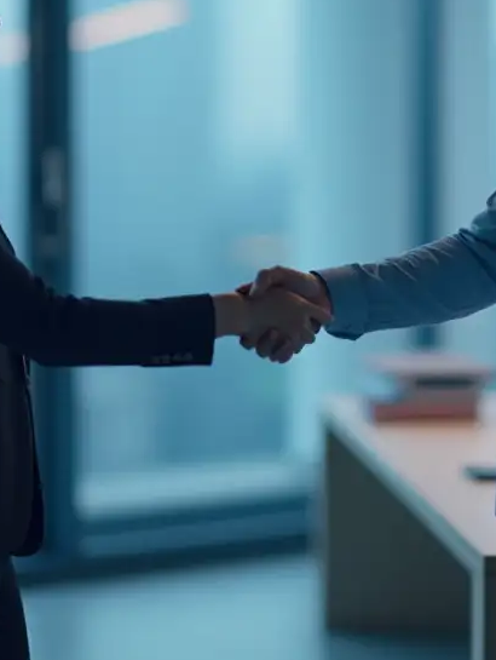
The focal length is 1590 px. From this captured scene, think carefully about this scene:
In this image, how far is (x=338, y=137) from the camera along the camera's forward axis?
540 cm

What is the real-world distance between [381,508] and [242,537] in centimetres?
98

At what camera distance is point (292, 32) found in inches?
211

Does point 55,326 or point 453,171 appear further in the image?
point 453,171

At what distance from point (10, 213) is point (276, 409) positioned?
1194 millimetres

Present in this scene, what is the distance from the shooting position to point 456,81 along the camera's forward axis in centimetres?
551

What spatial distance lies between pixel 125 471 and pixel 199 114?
1.19 m

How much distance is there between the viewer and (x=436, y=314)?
247cm

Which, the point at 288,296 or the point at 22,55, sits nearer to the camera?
the point at 288,296

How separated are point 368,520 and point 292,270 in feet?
6.93

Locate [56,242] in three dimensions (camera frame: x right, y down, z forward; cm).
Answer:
(-60, -27, 496)

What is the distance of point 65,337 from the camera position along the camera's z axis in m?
1.95

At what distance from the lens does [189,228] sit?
17.3 ft

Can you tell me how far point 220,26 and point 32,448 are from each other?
3.39 metres

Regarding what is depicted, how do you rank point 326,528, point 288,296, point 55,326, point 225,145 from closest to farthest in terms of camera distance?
point 55,326
point 288,296
point 326,528
point 225,145

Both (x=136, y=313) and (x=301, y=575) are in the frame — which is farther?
(x=301, y=575)

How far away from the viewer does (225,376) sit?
17.7ft

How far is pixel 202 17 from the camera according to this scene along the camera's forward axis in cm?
521

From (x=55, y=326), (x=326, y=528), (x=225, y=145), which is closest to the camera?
(x=55, y=326)

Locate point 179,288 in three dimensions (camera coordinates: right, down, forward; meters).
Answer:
(-0.23, -0.14, 5.26)

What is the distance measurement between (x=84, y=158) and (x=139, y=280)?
1.48ft

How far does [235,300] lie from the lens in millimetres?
2182

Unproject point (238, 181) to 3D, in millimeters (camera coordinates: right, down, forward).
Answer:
(-31, -500, 5341)
